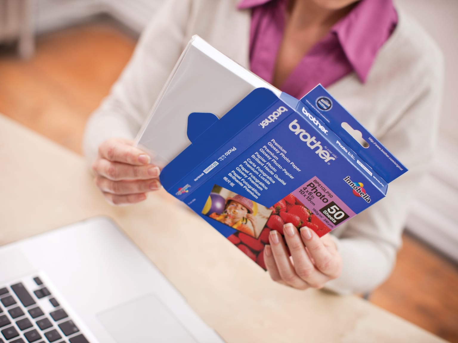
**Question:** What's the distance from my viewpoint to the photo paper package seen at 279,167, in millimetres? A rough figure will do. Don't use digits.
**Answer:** five hundred sixty-two millimetres

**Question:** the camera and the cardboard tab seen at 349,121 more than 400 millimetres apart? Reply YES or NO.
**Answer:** YES

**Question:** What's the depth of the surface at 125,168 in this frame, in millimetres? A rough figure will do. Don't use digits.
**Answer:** six hundred thirty-one millimetres

